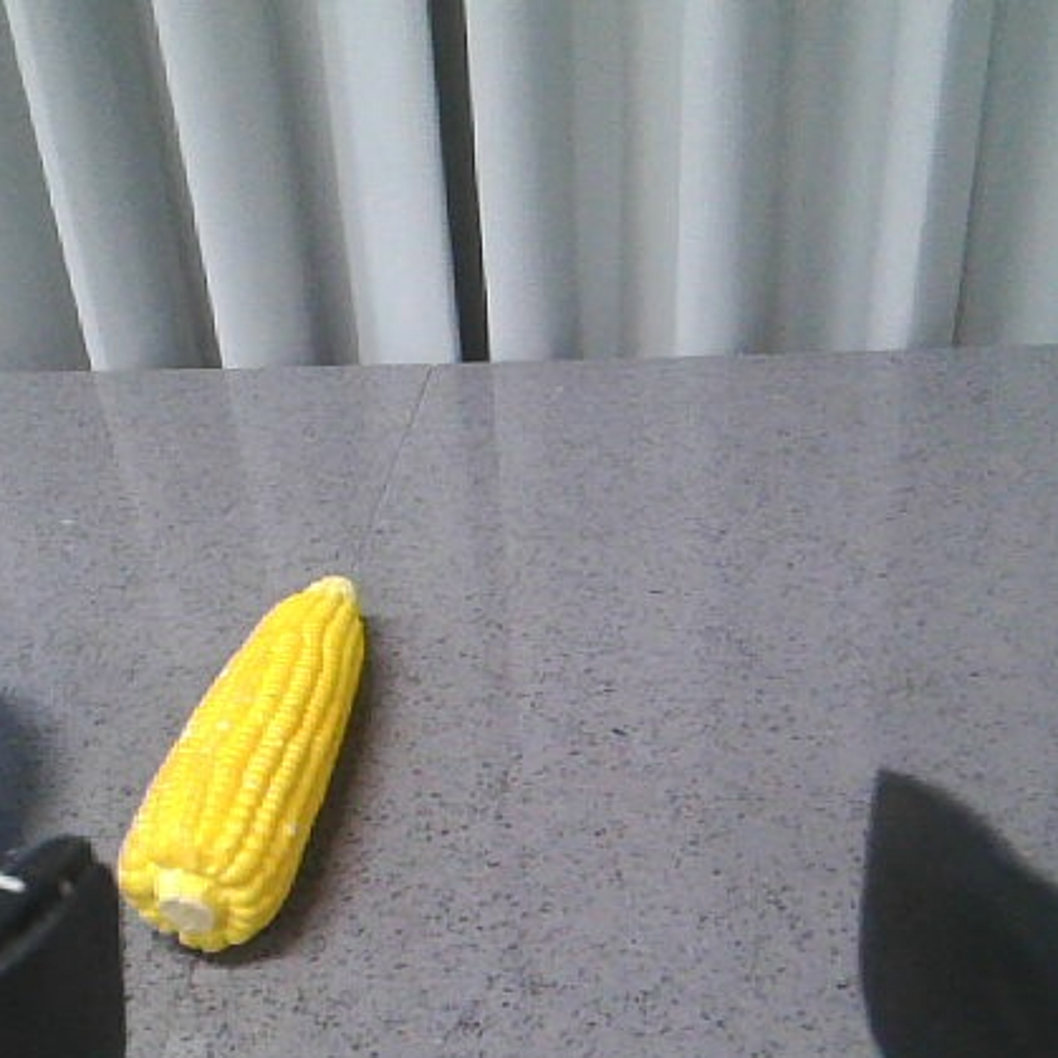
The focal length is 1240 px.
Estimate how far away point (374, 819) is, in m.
0.419
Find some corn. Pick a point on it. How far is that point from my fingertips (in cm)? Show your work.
Where the fingertips would meet: pixel (506, 917), depth ≈ 11.7 cm
Corn: pixel (225, 814), depth ≈ 36.0 cm
Forward = object depth − fingertip depth = 36.0 − 11.7 = 24.3 cm
Right of the fingertips ≈ -7.5 cm
Down from the fingertips ≈ 3.7 cm
Straight-line distance = √(forward² + right² + down²) = √(24.3² + (-7.5)² + 3.7²) = 25.7 cm
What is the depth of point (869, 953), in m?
0.117
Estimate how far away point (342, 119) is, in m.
0.718
